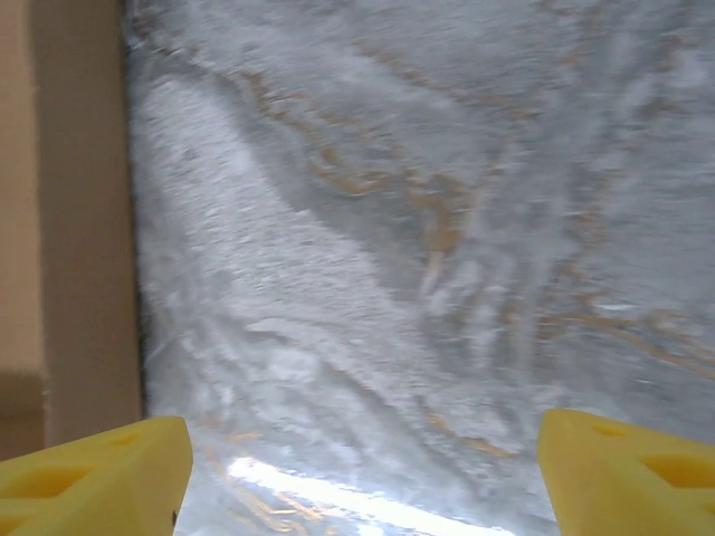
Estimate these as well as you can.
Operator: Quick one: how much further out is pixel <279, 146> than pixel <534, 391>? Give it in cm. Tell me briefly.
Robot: Roughly 3.4 cm farther from the camera.
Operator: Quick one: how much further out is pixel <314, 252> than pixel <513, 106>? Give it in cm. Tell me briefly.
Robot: Roughly 2.5 cm farther from the camera.
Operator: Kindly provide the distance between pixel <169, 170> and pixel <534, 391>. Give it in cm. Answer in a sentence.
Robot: The distance is about 18.7 cm.
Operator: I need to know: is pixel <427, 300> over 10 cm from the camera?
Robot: yes
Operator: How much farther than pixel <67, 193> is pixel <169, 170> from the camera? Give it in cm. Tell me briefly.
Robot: By about 3.1 cm.
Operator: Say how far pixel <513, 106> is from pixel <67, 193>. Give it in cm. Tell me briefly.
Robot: Approximately 17.9 cm.
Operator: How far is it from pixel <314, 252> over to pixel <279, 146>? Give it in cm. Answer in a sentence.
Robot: The distance is about 4.9 cm.
